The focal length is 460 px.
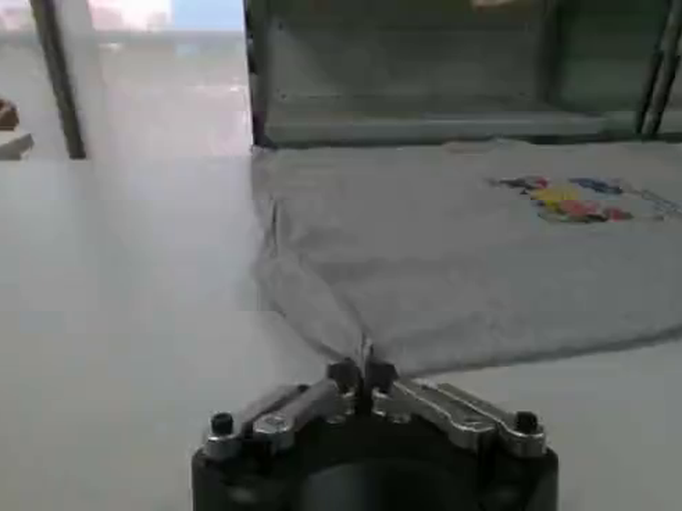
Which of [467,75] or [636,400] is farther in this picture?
[467,75]

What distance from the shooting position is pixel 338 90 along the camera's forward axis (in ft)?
4.809

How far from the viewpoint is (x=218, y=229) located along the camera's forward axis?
1.272ft

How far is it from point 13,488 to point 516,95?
1664 millimetres

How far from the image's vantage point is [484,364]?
238 mm

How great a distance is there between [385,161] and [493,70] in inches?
44.33

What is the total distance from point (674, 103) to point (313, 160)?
147.5 cm

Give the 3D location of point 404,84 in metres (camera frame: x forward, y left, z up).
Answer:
(1.481, -0.205, 0.551)

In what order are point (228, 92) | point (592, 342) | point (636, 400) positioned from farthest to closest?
point (228, 92) > point (592, 342) > point (636, 400)

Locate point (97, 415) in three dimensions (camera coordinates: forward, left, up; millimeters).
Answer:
(201, 109, -72)

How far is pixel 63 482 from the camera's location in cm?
17.0

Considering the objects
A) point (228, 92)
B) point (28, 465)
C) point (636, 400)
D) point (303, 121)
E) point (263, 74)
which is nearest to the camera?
point (28, 465)

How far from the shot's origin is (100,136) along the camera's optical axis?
1652mm

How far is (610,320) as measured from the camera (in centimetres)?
27.0

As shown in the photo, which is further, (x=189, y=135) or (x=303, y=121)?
(x=189, y=135)

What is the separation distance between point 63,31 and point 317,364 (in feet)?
5.785

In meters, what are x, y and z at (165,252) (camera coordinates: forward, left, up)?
(0.348, 0.134, 0.003)

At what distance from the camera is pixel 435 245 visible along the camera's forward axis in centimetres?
36.3

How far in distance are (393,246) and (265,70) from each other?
1218 millimetres

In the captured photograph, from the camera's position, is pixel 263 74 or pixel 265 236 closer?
pixel 265 236

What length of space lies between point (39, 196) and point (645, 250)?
1.824ft

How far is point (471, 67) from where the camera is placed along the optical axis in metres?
1.484

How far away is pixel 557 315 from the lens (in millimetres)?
274
